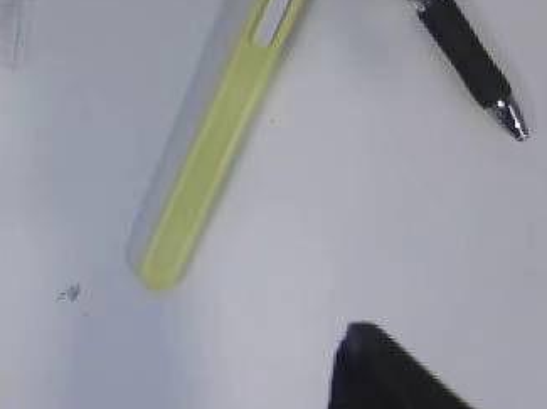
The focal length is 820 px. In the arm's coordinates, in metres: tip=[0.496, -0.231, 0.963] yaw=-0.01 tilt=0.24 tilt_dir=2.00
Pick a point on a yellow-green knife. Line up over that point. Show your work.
Yellow-green knife: pixel (229, 125)
Going straight down, the gripper lands at: (194, 149)
Gap right in the image ~ 0.012 m
Gap up in the image ~ 0.008 m
Image right, in the arm's axes = (cos(yaw), sin(yaw)) = (cos(-0.01), sin(-0.01)) = (1.000, -0.010)
Image up, in the arm's axes = (-sin(yaw), cos(yaw)) = (0.010, 1.000)
Move = gap right * image right + gap up * image up = 0.012 * (1.000, -0.010) + 0.008 * (0.010, 1.000) = (0.012, 0.008) m
New position = tip + move = (0.496, -0.231) + (0.012, 0.008) = (0.508, -0.223) m
Length of the move = sqrt(0.012**2 + 0.008**2) = 0.014 m
Lined up already (within 0.02 m)? 0.014 < 0.02, so yes
